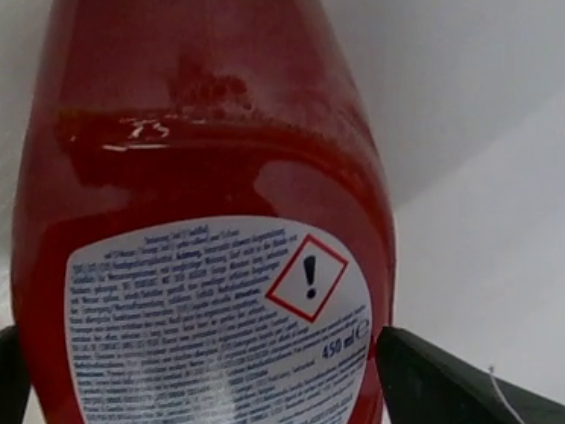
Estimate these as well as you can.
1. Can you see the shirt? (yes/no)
No
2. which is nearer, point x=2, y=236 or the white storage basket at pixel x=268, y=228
I can't spot any white storage basket.
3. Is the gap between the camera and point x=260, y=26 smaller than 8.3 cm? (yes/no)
No
